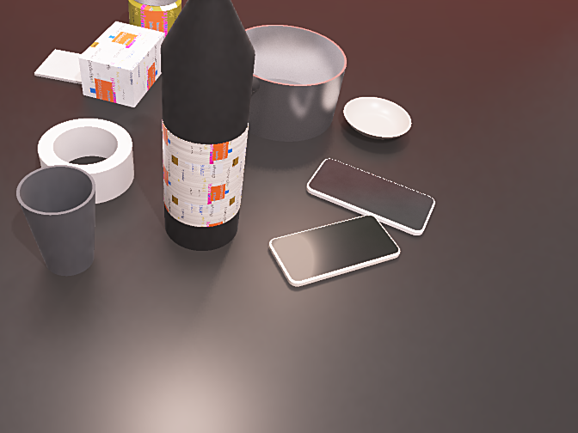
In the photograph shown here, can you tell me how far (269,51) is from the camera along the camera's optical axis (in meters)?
0.927

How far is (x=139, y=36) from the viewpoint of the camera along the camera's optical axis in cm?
88.7

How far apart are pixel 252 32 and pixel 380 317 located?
482mm

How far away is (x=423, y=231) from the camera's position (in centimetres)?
75.4

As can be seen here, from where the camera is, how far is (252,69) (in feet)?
1.817

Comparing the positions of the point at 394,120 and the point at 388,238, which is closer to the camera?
the point at 388,238

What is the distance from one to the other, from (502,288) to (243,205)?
0.328 meters

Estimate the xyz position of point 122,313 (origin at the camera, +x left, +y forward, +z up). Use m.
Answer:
(0.172, 0.607, -0.100)

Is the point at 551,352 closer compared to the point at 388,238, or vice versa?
the point at 551,352

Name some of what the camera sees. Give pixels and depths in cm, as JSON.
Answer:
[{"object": "phone", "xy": [372, 196], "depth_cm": 77.7}, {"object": "bowl", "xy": [377, 118], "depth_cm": 91.8}, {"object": "cup", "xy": [64, 228], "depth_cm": 57.2}]

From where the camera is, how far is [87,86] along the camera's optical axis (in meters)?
0.856

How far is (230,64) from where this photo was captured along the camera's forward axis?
525 mm

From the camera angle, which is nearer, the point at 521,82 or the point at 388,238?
the point at 388,238

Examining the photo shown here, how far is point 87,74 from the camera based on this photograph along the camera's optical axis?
0.841m

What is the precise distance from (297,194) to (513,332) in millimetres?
307

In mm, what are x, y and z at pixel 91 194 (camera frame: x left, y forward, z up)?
(194, 578, 22)

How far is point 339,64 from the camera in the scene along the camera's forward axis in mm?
877

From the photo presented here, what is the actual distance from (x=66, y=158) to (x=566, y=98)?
83.8cm
